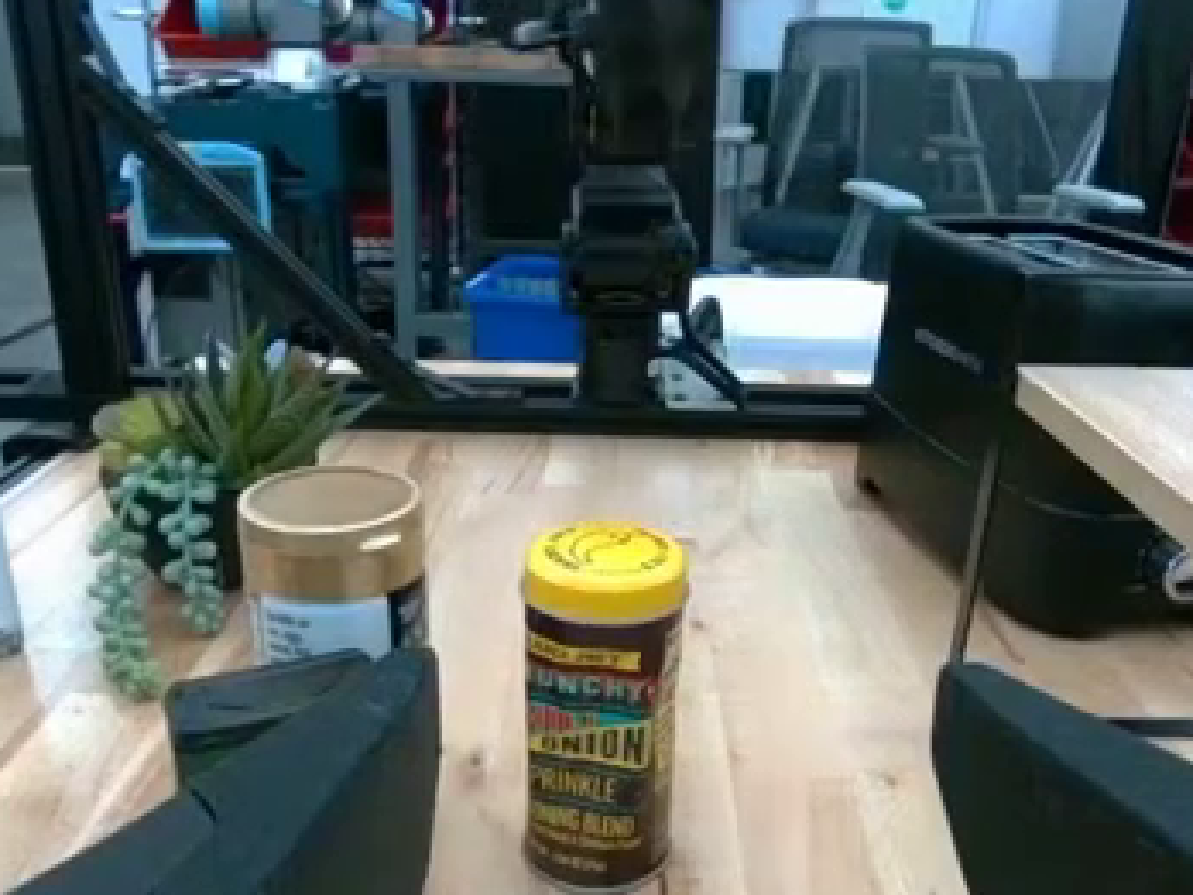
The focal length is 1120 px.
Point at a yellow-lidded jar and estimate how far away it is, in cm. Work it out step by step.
Pixel: (605, 752)
Edges: (605, 522), (605, 886)
Size in pixels = 886 - 522 = 364 px
Real size ≈ 11.3 cm
Distance = focal length · real size / size in pixels = 1120 · 11.3 / 364 = 34.8 cm
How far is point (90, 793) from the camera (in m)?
0.389
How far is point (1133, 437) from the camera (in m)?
0.313
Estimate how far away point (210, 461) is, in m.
0.502
